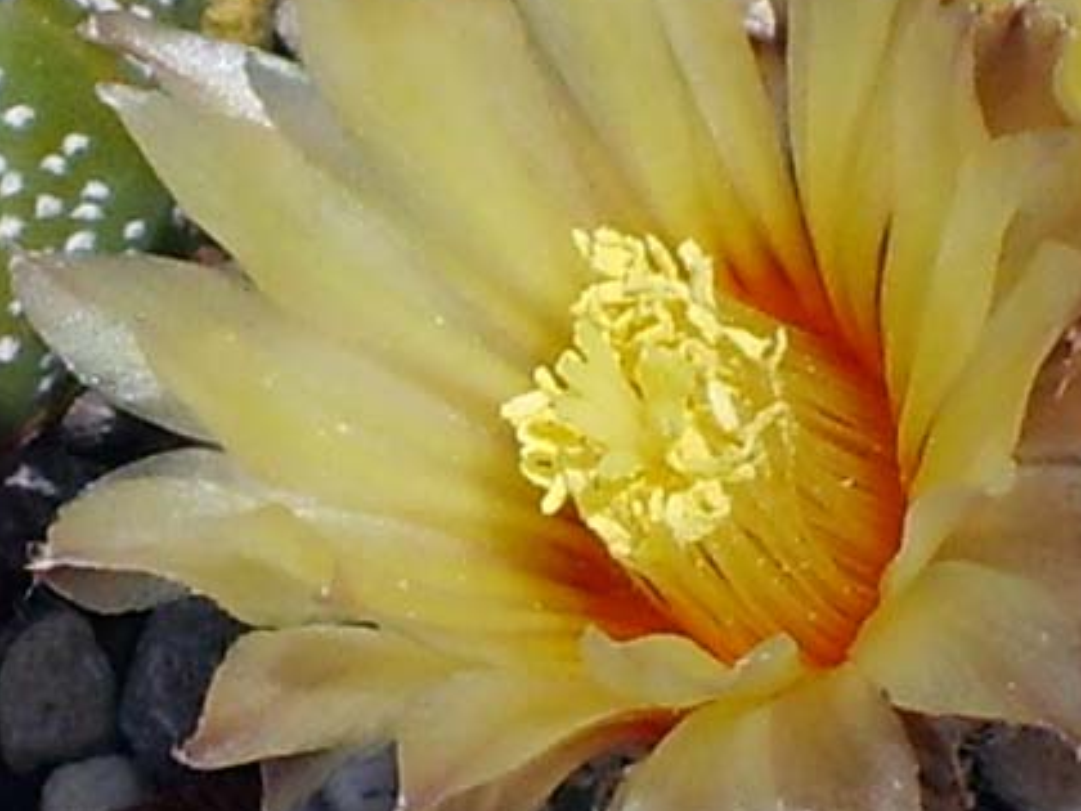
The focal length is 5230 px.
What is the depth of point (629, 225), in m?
0.196
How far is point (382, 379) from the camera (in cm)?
19.1
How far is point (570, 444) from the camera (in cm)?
19.2
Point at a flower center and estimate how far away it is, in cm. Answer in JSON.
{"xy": [716, 451], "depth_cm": 18.8}
